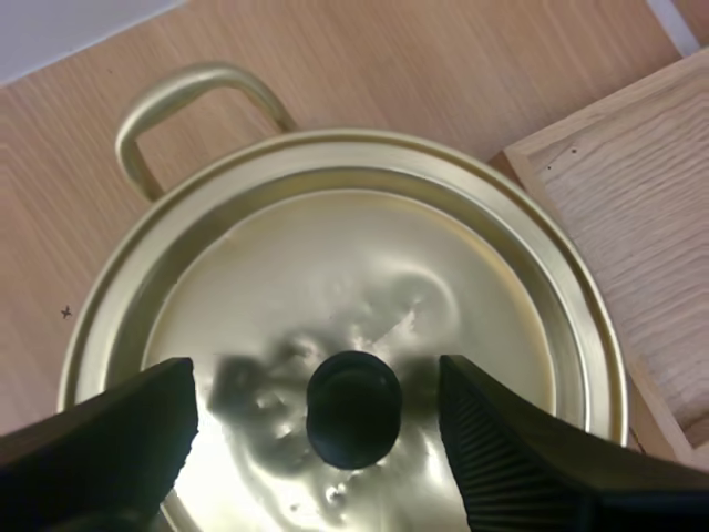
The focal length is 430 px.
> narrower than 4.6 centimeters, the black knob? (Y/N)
Y.
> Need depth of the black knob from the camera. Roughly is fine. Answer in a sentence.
That's 10 centimeters.
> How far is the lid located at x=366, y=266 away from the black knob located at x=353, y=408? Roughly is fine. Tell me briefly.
5 centimeters or so.
